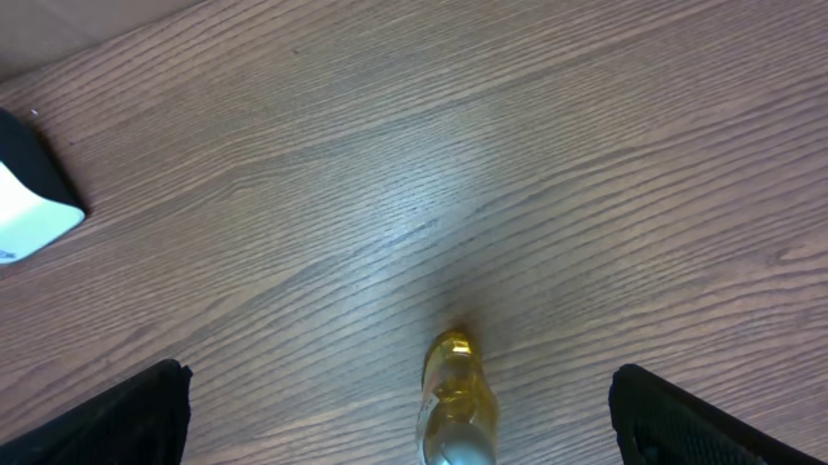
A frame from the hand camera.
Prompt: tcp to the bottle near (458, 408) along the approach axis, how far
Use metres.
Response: 0.076

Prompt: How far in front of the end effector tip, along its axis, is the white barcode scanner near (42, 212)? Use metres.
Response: 0.233

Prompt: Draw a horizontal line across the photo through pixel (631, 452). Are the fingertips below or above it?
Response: above

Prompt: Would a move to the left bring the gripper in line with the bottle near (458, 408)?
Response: no

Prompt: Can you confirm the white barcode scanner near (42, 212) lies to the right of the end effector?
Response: no

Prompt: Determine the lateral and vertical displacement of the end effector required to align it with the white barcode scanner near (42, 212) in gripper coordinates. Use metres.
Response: 0.294 to the left, then 0.053 down

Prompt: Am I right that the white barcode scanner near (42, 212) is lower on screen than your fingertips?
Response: no

